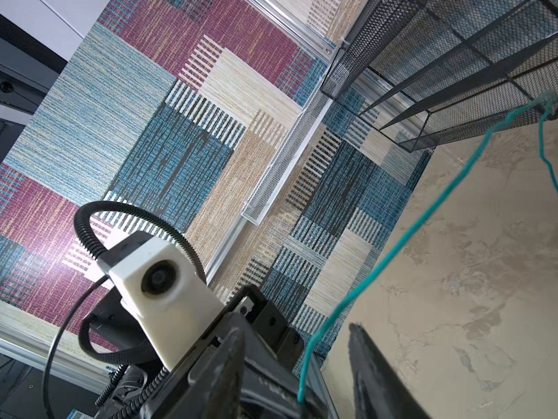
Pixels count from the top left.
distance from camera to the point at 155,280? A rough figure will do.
about 14 centimetres
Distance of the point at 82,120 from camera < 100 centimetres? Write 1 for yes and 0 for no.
1
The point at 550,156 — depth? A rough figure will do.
about 36 centimetres
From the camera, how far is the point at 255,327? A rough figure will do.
about 19 centimetres
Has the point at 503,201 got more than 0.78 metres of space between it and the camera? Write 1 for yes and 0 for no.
0
